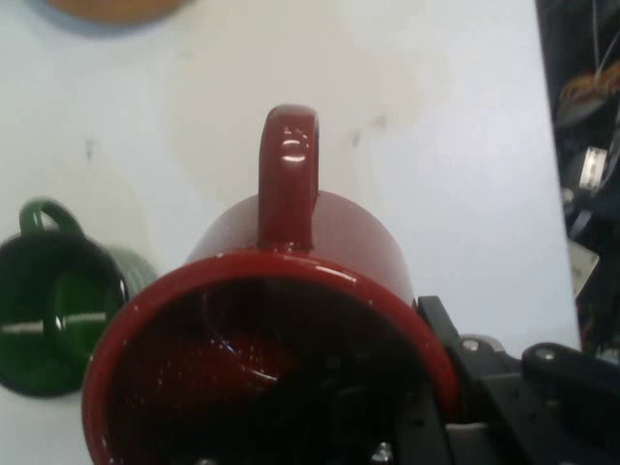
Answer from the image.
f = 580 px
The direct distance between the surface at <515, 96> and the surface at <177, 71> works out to 0.223 m.
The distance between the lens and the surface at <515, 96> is 0.378 m.
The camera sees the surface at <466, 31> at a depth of 0.384 m.
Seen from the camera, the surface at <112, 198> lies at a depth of 0.395 m.
